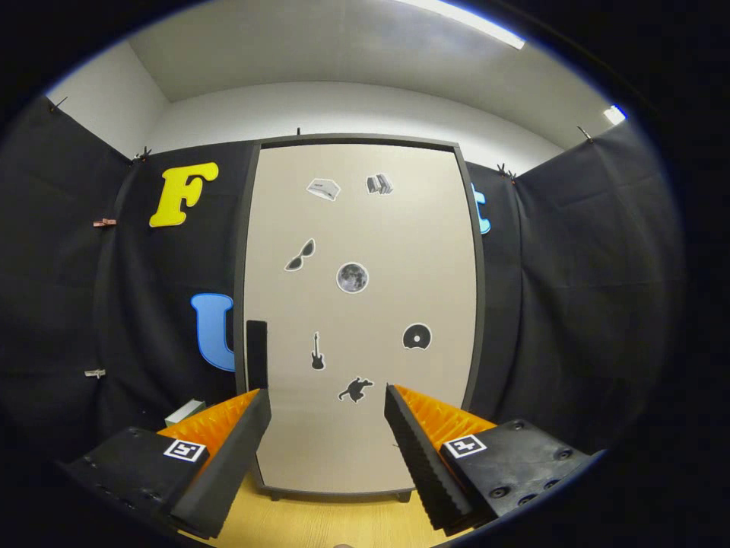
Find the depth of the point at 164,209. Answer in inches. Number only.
31.2
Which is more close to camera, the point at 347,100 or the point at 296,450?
point at 296,450
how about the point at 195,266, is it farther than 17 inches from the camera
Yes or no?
yes
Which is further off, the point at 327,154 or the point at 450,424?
point at 327,154
